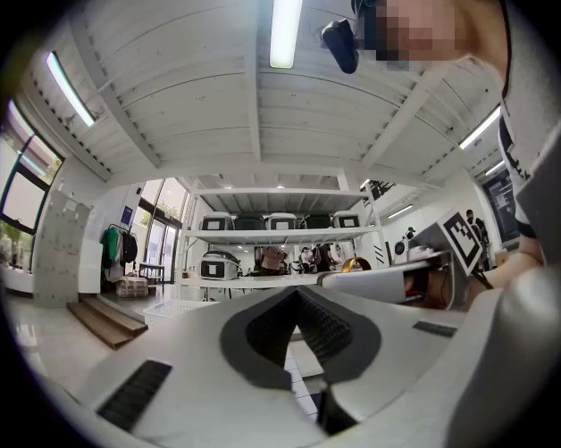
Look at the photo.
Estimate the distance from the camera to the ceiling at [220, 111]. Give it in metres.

About 1.27m from the camera.

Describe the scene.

A fisheye view shows a bright, white indoor space with a beamed ceiling, strip lights and large windows. Shelves in the middle hold several cases and other items, and clothes hang on a rack to the left. A person with a blurred face leans in at the upper right, and dark gripper jaws are in the foreground.

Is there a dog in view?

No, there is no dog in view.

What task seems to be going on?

Someone seems to be handling or setting up a gripper device, though no object is being gripped.

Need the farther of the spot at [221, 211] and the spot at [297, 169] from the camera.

Farther: the spot at [297, 169]

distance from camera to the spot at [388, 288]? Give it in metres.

About 0.10m.

